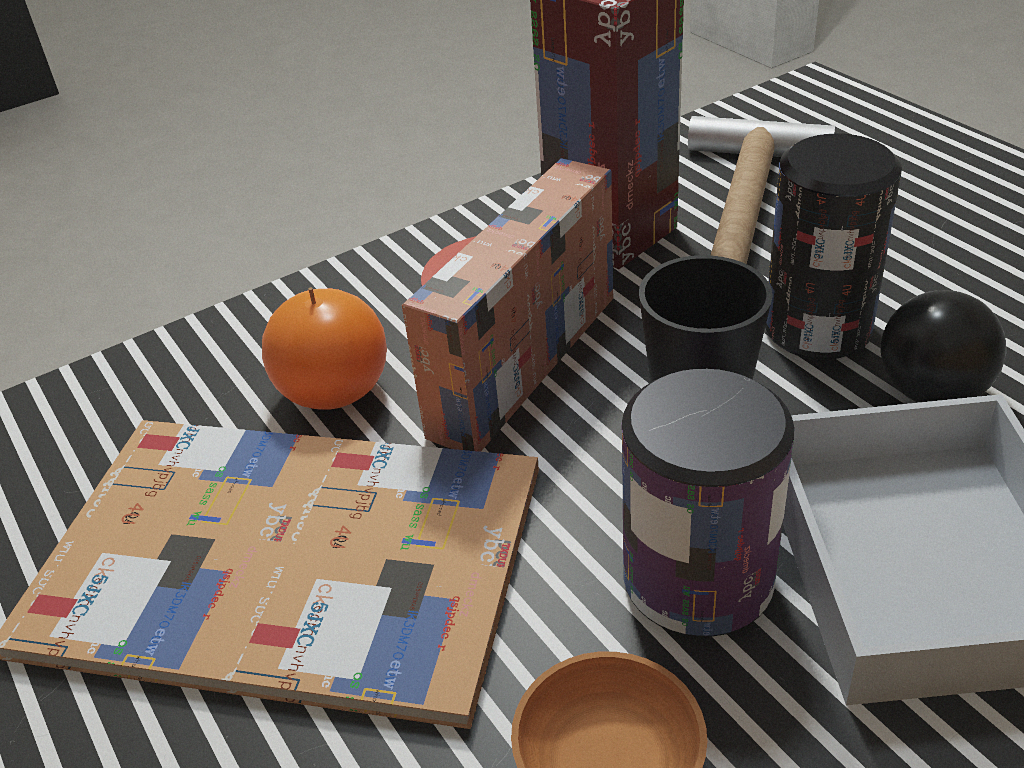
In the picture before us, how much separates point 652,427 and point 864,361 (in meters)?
0.247

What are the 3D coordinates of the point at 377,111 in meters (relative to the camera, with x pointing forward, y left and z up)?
(2.798, 0.348, 0.705)

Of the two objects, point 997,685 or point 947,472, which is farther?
point 947,472

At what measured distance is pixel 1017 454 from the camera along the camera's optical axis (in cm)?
55.3

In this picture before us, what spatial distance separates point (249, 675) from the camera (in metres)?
0.503

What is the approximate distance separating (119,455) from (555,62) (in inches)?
14.14

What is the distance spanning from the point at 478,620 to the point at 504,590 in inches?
1.18

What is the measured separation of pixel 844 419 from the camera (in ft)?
1.875

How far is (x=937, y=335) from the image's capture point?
1.907 ft

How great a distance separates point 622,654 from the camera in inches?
18.94

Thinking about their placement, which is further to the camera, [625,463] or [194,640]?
[194,640]

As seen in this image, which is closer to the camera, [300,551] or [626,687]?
[626,687]

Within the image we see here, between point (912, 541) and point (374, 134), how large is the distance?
2.333 metres

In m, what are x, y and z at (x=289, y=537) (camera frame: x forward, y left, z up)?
(0.567, 0.117, -0.080)

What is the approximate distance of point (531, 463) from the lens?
596 mm

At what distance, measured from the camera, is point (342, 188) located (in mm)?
2508

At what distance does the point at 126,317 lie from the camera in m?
2.176
